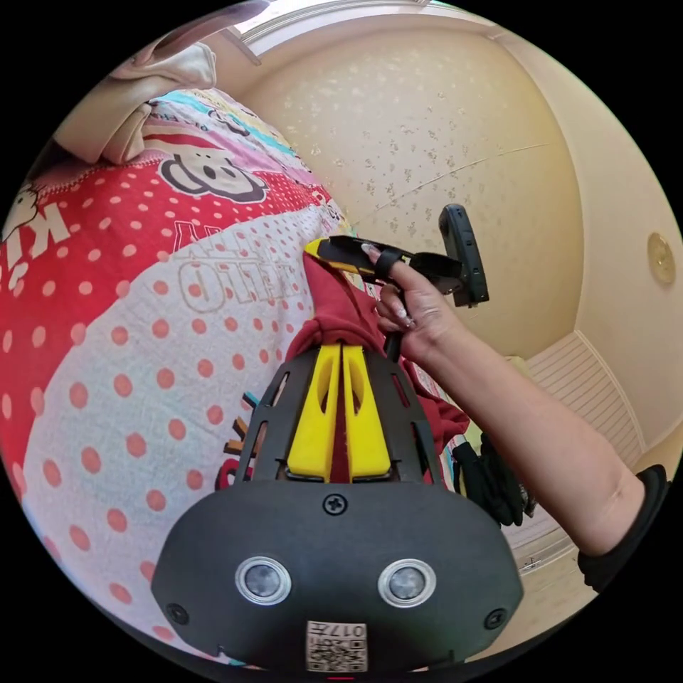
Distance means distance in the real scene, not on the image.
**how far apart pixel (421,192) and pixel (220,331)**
Approx. 160.9 centimeters

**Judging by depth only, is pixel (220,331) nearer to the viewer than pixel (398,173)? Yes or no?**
Yes

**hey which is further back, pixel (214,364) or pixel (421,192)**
Pixel (421,192)

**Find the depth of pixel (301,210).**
Approx. 37.0 centimeters

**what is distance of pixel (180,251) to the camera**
Approx. 9.0 centimeters

